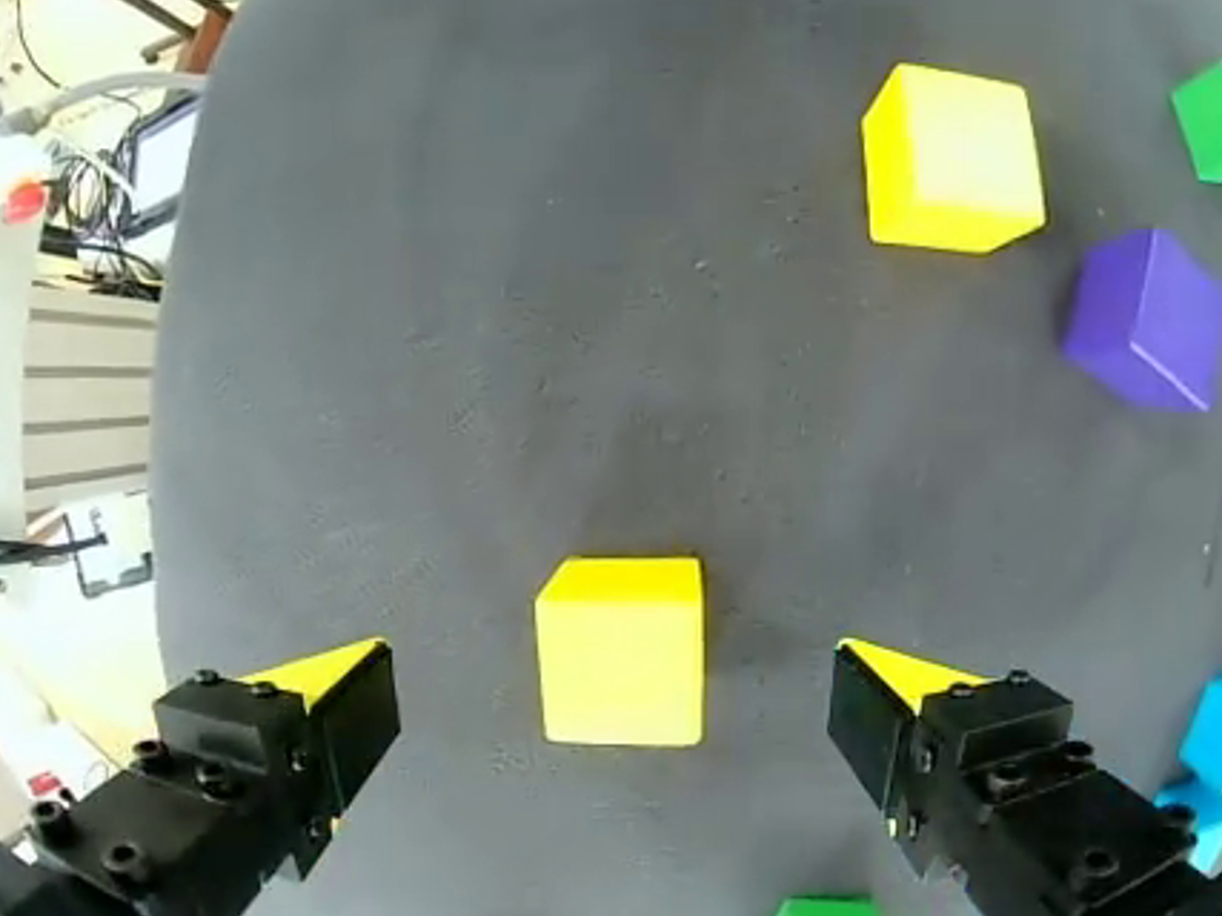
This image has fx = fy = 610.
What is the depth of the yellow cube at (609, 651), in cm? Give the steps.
Physical size ≈ 2.9 cm
Endpoints: (539, 651), (705, 651)
Size in the image = 705 − 539 = 166 px
Depth = focal length × physical size / size in the image = 610 × 2.9 / 166 = 10.7 cm
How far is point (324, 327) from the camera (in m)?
0.134
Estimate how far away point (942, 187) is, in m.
0.090
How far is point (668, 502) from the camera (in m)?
0.128
